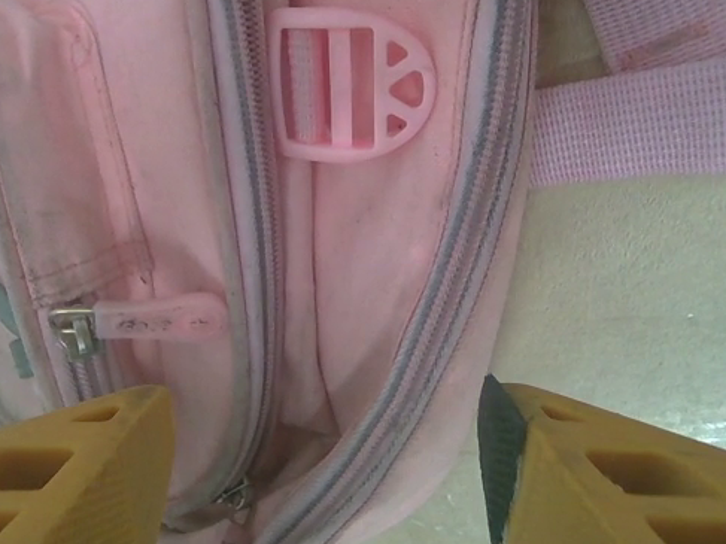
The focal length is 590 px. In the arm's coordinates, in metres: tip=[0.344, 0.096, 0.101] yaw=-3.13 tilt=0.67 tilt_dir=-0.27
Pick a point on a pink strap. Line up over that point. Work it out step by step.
Pink strap: pixel (665, 115)
Going straight down, the gripper lands at: (460, 305)
Gap right in the image ≈ 0.028 m
Gap up in the image ≈ 0.039 m
Image right, in the arm's axes = (cos(yaw), sin(yaw)) = (cos(-3.13), sin(-3.13)) = (-1.000, -0.012)
Image up, in the arm's axes = (-sin(yaw), cos(yaw)) = (0.012, -1.000)
Move = gap right × image right + gap up × image up = 0.028 × (-1.000, -0.012) + 0.039 × (0.012, -1.000) = (-0.028, -0.039) m
Target = tip + move = (0.344, 0.096) + (-0.028, -0.039) = (0.316, 0.057) m
Length of the move = √((-0.028)² + (-0.039)²) = 0.048 m
Lined up to begin with (within 0.02 m)? 0.048 ≥ 0.02, so no
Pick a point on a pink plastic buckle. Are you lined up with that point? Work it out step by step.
Pink plastic buckle: pixel (352, 87)
Going straight down, the gripper lands at: (460, 305)
Gap right in the image ≈ -0.025 m
Gap up in the image ≈ 0.046 m
Image right, in the arm's axes = (cos(yaw), sin(yaw)) = (cos(-3.13), sin(-3.13)) = (-1.000, -0.012)
Image up, in the arm's axes = (-sin(yaw), cos(yaw)) = (0.012, -1.000)
Move = gap right × image right + gap up × image up = -0.025 × (-1.000, -0.012) + 0.046 × (0.012, -1.000) = (0.026, -0.046) m
Target = tip + move = (0.344, 0.096) + (0.026, -0.046) = (0.370, 0.050) m
Length of the move = √(0.026² + (-0.046)²) = 0.053 m
Lined up (within 0.02 m)? 0.053 ≥ 0.02, so no
